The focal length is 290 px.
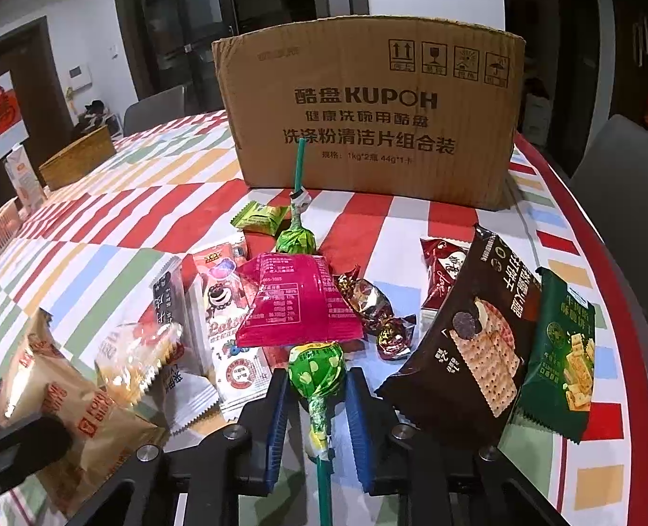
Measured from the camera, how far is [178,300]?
0.497ft

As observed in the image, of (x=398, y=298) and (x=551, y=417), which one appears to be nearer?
(x=551, y=417)

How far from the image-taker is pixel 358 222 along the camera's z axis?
214mm

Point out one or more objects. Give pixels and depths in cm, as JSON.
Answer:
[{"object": "glossy pink sachet", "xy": [299, 303], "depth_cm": 12.3}, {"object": "green bag", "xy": [560, 351], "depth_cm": 10.0}, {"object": "green lollipop", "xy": [315, 374], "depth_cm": 10.5}, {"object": "cardboard box", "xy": [370, 114], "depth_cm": 19.1}, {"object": "dark brown cracker bag", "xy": [479, 332], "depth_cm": 10.6}]

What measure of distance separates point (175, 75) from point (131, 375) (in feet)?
6.82

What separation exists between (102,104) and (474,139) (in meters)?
2.50

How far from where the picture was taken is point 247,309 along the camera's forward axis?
0.483ft

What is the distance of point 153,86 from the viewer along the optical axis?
1.51 metres

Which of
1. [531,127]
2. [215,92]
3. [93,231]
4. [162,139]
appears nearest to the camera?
[93,231]

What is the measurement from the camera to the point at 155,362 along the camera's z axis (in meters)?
0.11

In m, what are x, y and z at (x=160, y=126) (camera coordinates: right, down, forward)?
(-0.489, -0.433, 0.727)

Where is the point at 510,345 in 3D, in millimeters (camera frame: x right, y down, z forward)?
(83, 34, 107)

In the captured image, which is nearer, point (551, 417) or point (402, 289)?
point (551, 417)

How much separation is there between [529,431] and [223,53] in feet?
1.01

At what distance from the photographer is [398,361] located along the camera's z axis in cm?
12.9

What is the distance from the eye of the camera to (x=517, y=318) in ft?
0.38

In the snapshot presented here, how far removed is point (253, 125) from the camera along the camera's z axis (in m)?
0.22

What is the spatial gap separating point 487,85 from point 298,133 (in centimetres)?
14.7
